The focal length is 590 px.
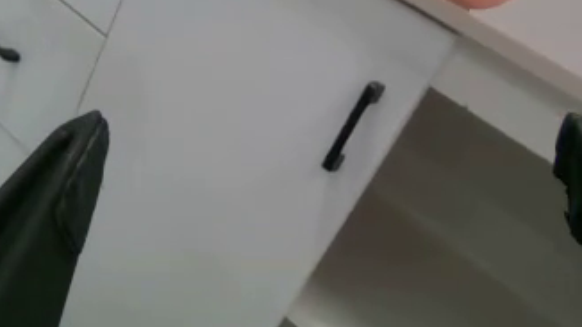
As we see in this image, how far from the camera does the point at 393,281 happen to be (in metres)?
0.777

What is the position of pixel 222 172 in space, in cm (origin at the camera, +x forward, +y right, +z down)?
(66.5, -7.9, 1.0)

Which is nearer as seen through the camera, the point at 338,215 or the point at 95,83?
the point at 338,215

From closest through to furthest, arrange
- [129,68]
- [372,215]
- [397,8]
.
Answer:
[397,8], [129,68], [372,215]

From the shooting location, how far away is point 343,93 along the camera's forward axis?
57.5 cm

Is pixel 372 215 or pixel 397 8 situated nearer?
pixel 397 8

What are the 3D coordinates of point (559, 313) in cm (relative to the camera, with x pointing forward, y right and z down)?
(91.2, 41.9, 23.5)

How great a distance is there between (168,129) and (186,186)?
7.3 centimetres

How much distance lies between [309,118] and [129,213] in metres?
0.296

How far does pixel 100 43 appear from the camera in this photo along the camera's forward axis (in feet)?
2.478

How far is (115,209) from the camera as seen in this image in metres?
0.767

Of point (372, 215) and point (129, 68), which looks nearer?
point (129, 68)

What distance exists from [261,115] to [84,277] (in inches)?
14.89

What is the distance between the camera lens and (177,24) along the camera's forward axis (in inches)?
26.79

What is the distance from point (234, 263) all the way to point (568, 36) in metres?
0.710

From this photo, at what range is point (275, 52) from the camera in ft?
2.005

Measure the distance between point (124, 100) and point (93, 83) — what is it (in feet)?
0.207

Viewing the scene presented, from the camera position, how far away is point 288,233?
0.626m

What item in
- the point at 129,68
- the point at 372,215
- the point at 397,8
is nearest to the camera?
the point at 397,8

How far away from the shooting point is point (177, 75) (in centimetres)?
68.8

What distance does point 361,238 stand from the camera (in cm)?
83.7

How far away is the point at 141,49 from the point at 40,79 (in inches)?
8.34

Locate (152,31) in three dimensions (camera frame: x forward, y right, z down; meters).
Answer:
(0.703, -0.169, -0.160)
